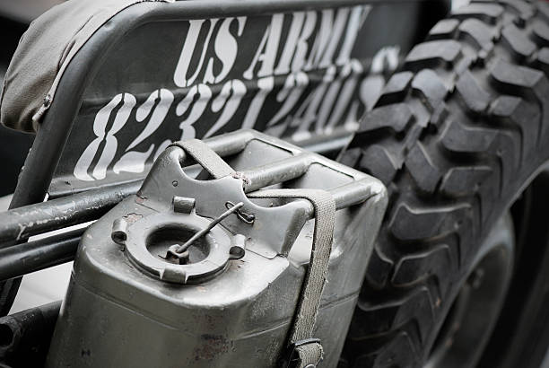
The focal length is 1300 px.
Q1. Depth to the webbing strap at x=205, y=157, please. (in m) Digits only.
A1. 1.3

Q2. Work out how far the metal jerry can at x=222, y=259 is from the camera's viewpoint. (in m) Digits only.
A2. 1.2

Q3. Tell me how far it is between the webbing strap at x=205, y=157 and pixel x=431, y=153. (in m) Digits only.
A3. 0.4

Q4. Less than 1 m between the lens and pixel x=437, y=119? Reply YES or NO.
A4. NO

